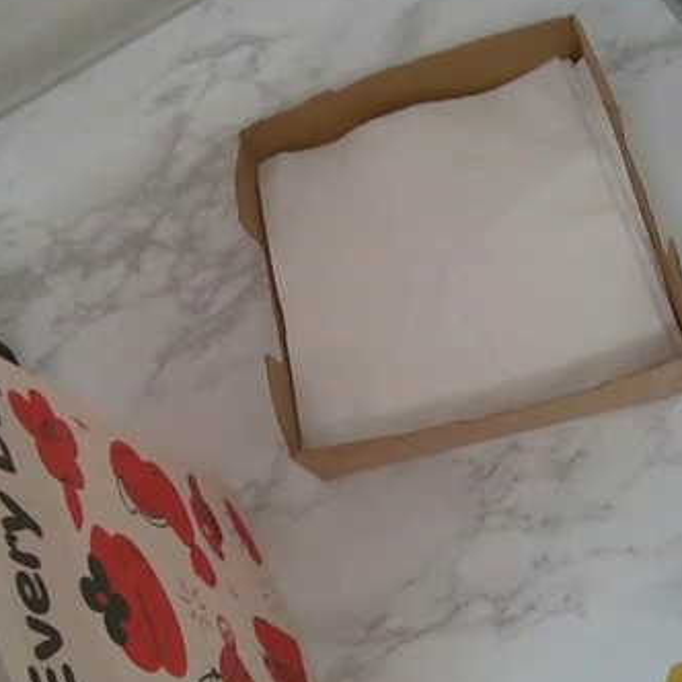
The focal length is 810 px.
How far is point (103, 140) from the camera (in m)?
0.590
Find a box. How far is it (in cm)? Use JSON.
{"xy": [477, 66], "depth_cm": 46.4}
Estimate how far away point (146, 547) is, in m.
0.300
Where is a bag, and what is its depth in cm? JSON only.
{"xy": [122, 615], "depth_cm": 25.3}
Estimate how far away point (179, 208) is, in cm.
54.9
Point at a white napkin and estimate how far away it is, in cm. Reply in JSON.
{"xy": [469, 272], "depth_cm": 44.4}
